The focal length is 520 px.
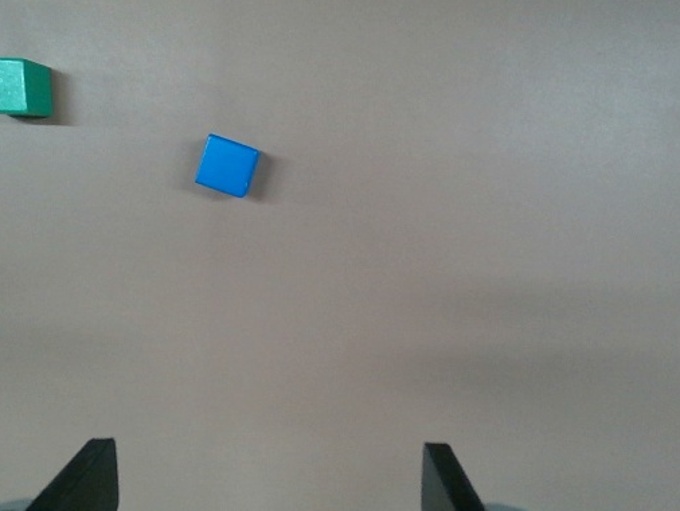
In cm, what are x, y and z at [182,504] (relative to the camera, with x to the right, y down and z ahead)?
(-19.4, 30.6, 61.9)

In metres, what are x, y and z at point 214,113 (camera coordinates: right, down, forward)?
(-0.132, -0.149, 0.540)

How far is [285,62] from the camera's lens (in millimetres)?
536

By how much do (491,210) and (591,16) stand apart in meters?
0.218

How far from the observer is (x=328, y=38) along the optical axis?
534 millimetres

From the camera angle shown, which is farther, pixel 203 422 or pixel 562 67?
pixel 203 422

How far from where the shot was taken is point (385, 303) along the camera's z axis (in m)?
0.587

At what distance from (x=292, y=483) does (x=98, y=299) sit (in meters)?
0.316

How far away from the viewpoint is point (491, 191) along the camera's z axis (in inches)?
22.53

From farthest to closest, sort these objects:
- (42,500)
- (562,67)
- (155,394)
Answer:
(155,394) → (562,67) → (42,500)

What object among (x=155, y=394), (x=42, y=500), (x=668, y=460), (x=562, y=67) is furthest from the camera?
(x=668, y=460)

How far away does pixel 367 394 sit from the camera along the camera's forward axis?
60.6cm

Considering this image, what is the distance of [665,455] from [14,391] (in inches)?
30.77

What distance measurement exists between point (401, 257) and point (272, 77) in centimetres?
23.5

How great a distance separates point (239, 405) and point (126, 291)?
0.185 metres

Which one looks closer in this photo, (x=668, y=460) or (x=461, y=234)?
(x=461, y=234)

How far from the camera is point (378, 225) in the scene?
0.572 metres

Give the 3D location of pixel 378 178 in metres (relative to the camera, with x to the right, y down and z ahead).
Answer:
(0.040, -0.083, 0.563)

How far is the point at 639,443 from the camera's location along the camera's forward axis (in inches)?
25.07

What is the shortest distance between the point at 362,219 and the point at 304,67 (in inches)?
6.66

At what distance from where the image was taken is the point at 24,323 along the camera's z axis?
1.861 ft

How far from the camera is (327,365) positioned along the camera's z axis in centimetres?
59.7
